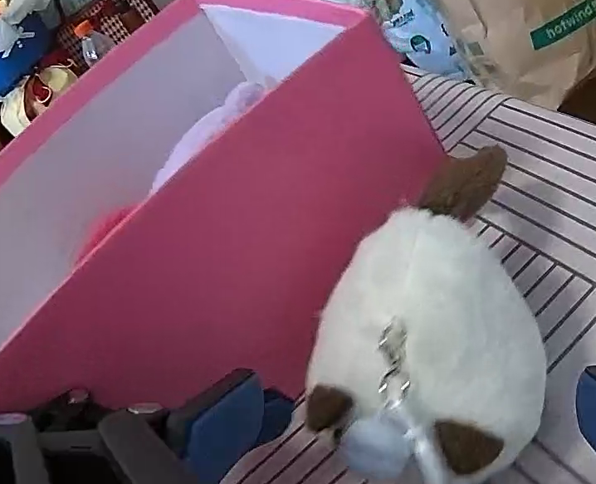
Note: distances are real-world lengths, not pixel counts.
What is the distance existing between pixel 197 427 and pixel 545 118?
9.03 inches

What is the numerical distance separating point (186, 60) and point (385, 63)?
0.193 meters

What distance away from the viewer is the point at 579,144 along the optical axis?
0.250m

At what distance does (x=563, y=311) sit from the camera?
0.203m

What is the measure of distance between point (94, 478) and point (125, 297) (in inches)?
3.93

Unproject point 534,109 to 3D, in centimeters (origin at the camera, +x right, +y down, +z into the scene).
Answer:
(11.3, -6.5, 28.1)

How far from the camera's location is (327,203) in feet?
0.700

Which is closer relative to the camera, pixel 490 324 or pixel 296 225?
pixel 490 324

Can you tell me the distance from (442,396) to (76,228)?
0.934 feet

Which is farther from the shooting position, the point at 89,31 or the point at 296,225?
the point at 89,31

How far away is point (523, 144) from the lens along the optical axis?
0.269 meters

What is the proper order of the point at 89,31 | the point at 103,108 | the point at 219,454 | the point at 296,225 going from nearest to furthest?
the point at 219,454
the point at 296,225
the point at 103,108
the point at 89,31

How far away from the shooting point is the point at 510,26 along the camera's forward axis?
0.912 meters

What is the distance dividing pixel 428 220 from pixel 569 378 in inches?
2.84

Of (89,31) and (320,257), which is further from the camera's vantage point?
(89,31)

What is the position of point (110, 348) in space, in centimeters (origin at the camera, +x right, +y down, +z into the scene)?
(-6.1, 3.4, 19.2)

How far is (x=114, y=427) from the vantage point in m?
0.098

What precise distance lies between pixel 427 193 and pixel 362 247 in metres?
0.046

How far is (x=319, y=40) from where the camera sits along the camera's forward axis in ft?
0.788

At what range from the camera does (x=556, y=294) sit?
209 mm

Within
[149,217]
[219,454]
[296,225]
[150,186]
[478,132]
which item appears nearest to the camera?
[219,454]

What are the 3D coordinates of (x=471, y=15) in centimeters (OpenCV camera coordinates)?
(27.1, -36.9, 92.7)

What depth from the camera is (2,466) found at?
8.6 centimetres
